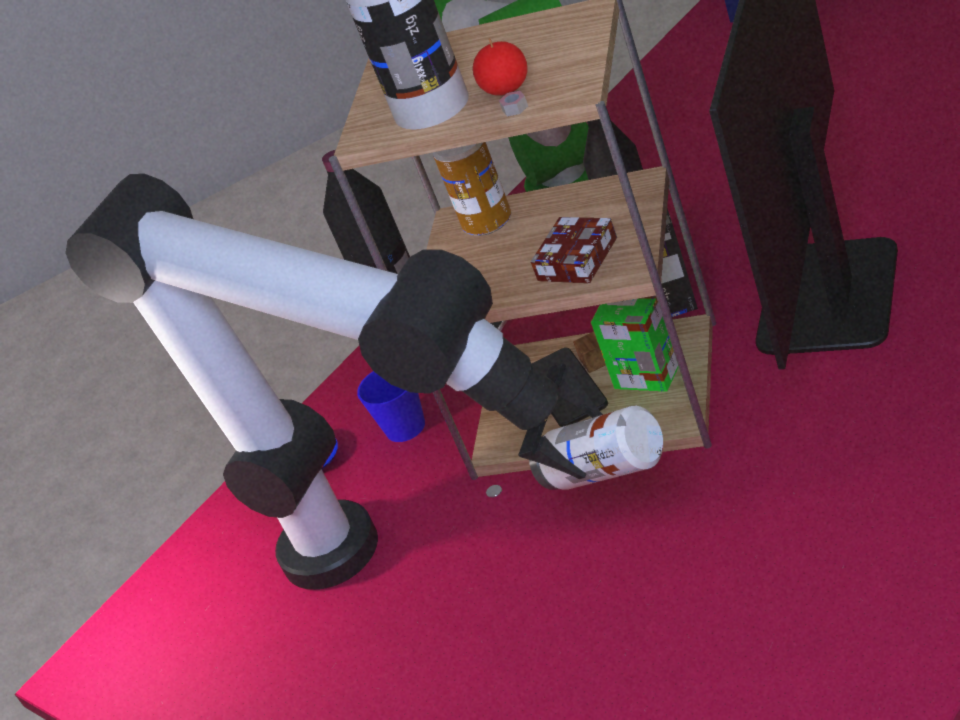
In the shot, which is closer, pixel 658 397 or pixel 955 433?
pixel 955 433

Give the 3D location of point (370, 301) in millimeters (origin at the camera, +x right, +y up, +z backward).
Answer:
(-108, 58, -1599)

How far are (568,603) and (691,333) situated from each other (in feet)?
1.490

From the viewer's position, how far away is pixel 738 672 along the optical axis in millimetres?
1727

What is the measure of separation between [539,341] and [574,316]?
7.9cm

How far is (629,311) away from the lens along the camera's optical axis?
2034mm

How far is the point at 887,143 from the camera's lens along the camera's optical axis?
93.19 inches

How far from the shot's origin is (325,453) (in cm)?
197.2

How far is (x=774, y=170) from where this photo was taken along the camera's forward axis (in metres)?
1.878

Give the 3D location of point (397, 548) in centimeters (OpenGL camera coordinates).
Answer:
(-10.4, -23.7, -204.1)

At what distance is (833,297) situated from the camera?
6.920 ft

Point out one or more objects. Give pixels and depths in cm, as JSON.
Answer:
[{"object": "monitor", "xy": [794, 187], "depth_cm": 197.5}, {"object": "jar", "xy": [603, 448], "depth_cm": 165.9}]

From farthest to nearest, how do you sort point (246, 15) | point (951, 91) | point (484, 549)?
point (246, 15) > point (951, 91) > point (484, 549)

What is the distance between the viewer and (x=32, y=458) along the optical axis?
3912 millimetres

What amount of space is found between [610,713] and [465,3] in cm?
115.1

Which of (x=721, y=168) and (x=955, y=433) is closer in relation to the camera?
(x=955, y=433)

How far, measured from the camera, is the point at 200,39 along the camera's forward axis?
4.393 metres

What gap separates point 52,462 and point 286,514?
2078mm
